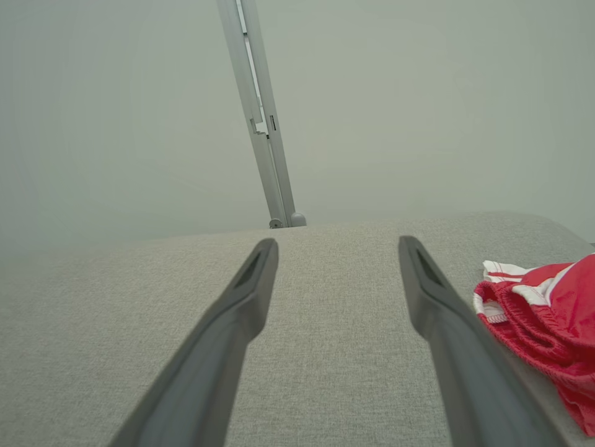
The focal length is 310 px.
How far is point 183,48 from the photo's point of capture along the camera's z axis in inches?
26.93

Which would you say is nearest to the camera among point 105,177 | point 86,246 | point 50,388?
point 50,388

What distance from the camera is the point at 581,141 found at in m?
0.63

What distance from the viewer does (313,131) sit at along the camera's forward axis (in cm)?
73.4

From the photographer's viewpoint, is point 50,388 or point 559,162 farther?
point 559,162

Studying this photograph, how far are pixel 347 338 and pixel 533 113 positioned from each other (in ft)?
2.26

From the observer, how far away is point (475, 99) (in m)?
0.64

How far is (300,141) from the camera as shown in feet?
2.47

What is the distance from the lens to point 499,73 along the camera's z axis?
60.5cm

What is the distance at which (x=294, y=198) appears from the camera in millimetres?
826

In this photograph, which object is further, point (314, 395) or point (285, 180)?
point (285, 180)

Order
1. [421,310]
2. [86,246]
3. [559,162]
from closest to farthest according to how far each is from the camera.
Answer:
[421,310] < [86,246] < [559,162]

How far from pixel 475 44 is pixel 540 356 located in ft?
2.07

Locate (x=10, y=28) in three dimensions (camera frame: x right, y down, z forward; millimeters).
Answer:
(-655, -444, 719)

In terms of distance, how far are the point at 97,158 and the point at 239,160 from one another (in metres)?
0.38

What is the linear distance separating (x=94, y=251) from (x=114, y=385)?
350mm

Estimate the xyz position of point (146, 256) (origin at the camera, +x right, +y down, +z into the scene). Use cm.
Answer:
(-23.4, 5.2, 50.1)

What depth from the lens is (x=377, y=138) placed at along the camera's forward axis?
2.341 feet

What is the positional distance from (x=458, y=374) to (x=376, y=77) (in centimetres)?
70.1

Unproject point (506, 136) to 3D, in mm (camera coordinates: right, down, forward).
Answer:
(482, -200, 658)

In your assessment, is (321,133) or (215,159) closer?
(321,133)

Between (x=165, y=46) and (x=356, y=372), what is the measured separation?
75.1cm

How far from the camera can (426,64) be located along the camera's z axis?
62.4 cm
